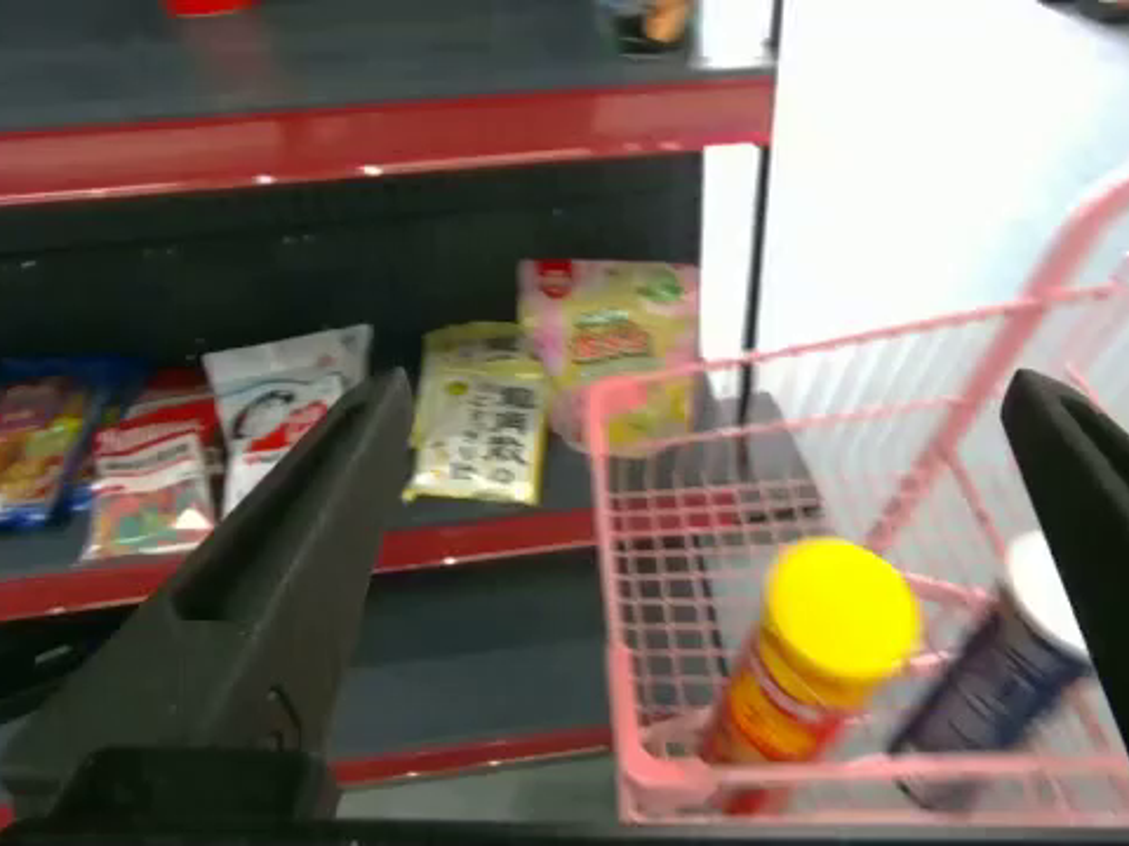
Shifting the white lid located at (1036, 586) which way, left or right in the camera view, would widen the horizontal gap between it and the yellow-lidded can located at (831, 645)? Right
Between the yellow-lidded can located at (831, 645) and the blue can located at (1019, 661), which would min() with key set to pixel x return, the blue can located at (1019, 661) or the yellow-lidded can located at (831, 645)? The yellow-lidded can
